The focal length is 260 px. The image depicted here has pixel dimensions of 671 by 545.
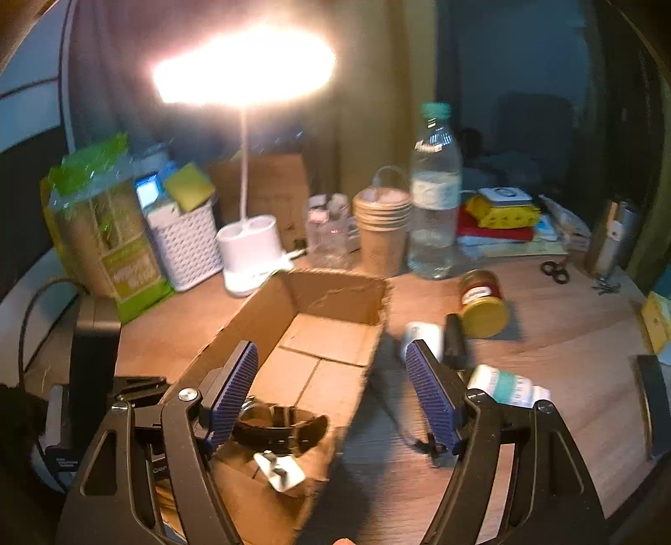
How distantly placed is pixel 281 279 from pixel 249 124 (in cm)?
30.2

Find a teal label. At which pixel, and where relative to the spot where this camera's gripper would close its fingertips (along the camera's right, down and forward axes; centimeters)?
[508,384], offset (14.3, 5.4, 3.2)

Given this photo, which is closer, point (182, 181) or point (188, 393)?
point (188, 393)

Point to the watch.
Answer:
(281, 428)

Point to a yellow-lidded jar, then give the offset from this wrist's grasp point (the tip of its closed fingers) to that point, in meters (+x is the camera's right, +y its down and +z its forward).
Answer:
(482, 304), offset (0.151, -0.006, 0.099)

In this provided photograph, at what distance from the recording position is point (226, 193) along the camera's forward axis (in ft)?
1.215

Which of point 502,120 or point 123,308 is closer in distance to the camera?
point 123,308

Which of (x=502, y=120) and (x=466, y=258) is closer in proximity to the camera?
(x=466, y=258)

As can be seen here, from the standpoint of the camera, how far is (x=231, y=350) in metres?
0.215

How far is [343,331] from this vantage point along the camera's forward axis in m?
0.279

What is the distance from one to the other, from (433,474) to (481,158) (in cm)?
62.3

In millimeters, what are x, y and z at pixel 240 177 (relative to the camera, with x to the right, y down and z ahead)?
(-135, -141, 345)

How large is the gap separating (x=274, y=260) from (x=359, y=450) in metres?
0.293

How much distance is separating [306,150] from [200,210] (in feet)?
0.592

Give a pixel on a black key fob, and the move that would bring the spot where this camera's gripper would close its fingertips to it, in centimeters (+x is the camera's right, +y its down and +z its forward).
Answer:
[455, 340], offset (11.7, 2.6, 9.2)

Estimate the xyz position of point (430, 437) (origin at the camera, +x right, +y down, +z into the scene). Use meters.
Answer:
(0.082, 0.136, 0.173)

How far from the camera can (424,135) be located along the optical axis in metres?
0.257

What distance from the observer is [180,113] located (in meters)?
0.381

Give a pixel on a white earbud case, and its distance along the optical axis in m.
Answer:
[432, 335], 0.243 m

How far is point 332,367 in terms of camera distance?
0.245 meters

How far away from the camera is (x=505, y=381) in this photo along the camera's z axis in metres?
0.164

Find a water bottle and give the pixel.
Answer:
(434,197)

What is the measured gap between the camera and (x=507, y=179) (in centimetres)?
52.2
